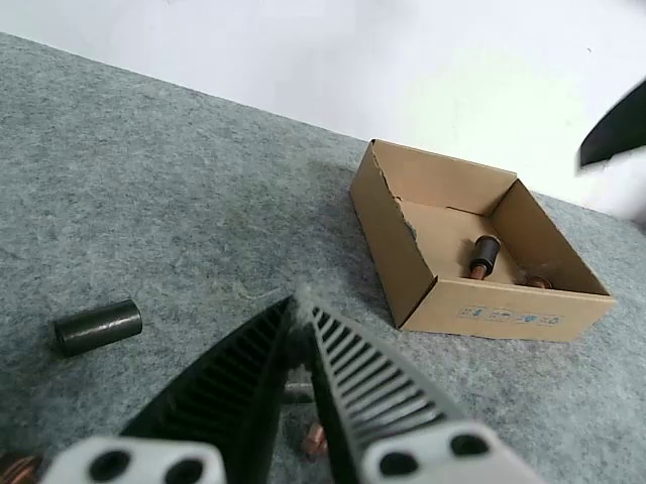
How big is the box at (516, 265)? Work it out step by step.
Physical span ~ 18.1 cm
Endpoints: (361, 226), (604, 287)
Span in the image = sqrt((604 - 361)**2 + (287 - 226)**2) = 251 px
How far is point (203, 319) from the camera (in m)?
0.24
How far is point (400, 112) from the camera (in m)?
0.47
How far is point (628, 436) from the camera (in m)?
0.29
